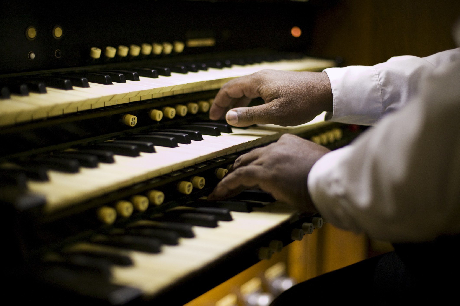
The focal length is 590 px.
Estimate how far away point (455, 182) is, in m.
0.598
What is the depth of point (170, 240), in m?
0.655
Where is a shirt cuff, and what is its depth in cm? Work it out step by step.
Pixel: (355, 95)
Endpoints: (347, 66), (363, 124)
Size in the image = √((363 - 347)² + (124 - 66)²) = 60 px
True size ≈ 9.3 cm
Depth = focal length · true size / size in the image = 590 · 9.3 / 60 = 91.5 cm
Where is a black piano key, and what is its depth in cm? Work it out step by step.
Pixel: (130, 243)
Endpoints: (91, 238), (160, 245)
Size in the image = √((160 - 91)² + (245 - 238)²) = 69 px
True size ≈ 7.7 cm
Depth = focal length · true size / size in the image = 590 · 7.7 / 69 = 65.8 cm
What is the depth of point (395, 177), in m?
0.604
